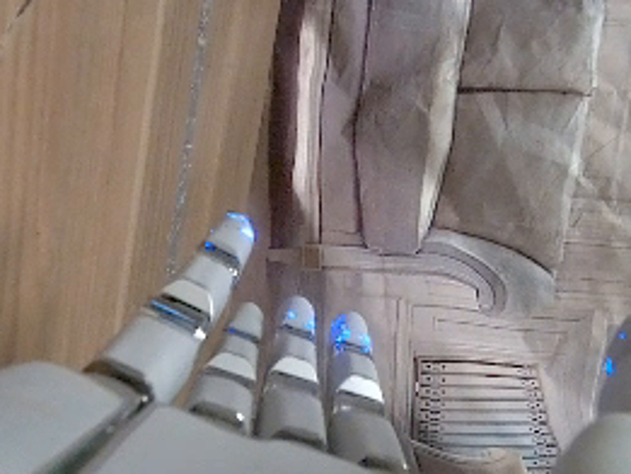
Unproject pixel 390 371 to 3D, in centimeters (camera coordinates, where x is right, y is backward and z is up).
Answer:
(8.8, -60.4, -14.5)

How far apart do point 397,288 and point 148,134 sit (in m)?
0.37

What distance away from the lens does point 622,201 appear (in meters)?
0.60

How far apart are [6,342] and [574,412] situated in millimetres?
649

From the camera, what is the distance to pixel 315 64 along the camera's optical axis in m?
0.66

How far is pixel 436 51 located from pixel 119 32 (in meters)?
0.47

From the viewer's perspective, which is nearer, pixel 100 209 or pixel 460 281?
pixel 100 209

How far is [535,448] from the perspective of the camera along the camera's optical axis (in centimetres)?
60.2

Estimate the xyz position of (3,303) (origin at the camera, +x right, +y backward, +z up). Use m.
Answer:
(-0.119, -0.213, -0.025)

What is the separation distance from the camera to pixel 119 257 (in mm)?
313

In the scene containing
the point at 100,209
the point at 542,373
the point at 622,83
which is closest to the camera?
the point at 100,209

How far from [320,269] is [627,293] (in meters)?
0.37

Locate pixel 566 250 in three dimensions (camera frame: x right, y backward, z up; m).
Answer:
(0.306, -0.634, -0.017)

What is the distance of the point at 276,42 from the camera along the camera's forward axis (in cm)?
65.8

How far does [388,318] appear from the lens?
610 mm

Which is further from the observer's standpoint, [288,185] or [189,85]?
[288,185]

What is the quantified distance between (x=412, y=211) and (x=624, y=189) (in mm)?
242

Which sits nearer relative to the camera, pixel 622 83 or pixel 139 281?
pixel 139 281

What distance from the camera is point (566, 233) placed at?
630 mm

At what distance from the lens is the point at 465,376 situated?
60.8 centimetres

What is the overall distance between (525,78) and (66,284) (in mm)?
540

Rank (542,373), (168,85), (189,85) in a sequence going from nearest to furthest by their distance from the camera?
(168,85), (189,85), (542,373)

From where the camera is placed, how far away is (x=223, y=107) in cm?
48.4
